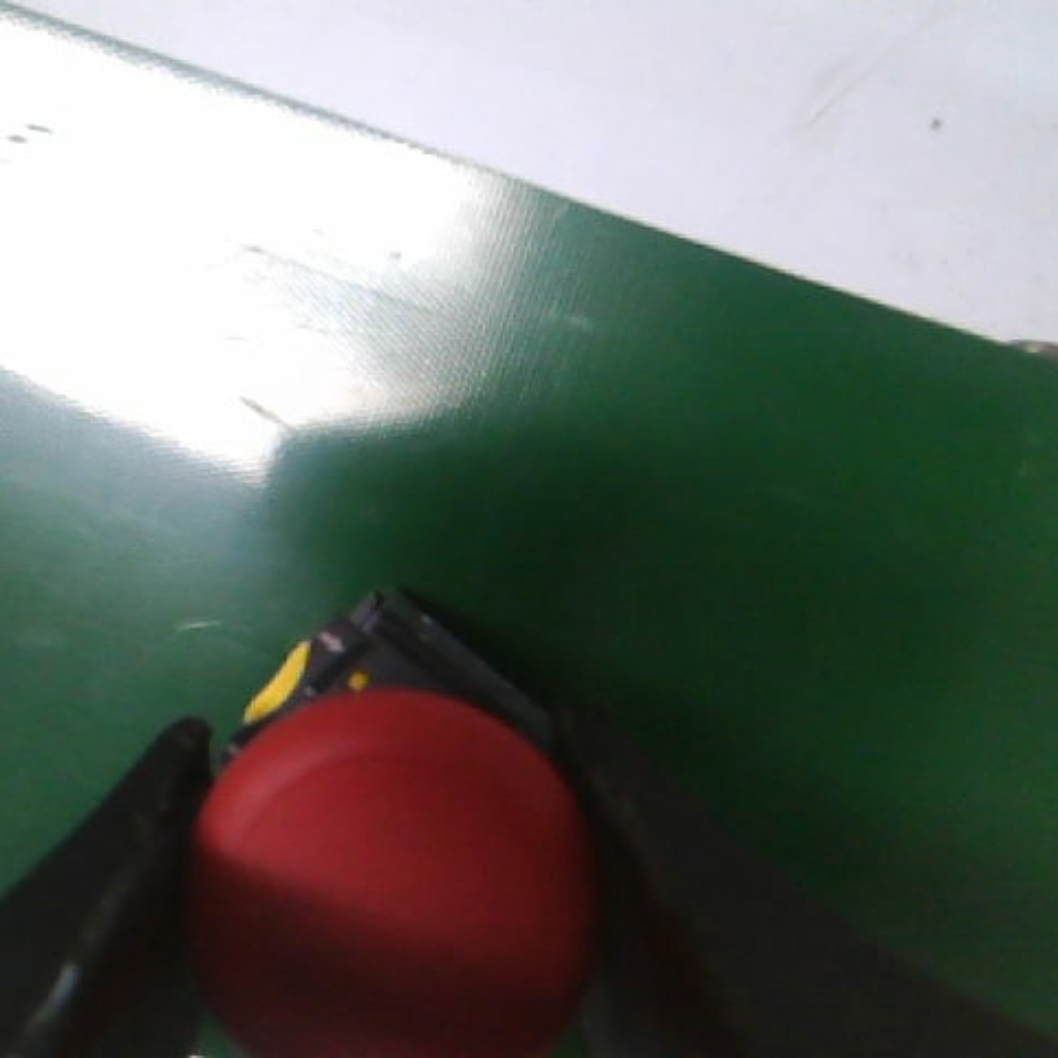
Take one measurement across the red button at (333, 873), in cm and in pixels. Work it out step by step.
True span ≈ 3.3 cm
Opposite edges: (192, 873), (594, 873)
Apparent span = 594 - 192 = 402 px
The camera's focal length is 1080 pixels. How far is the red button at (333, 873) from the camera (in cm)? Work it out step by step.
Distance from the camera = focal length · true span / apparent span = 1080 · 3.3 / 402 = 8.9 cm
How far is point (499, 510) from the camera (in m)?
0.166
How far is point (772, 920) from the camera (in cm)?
7.4
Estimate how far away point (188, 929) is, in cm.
9.1
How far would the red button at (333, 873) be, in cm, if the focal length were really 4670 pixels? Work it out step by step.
Distance from the camera = focal length · true span / apparent span = 4670 · 3.3 / 402 = 38.3 cm
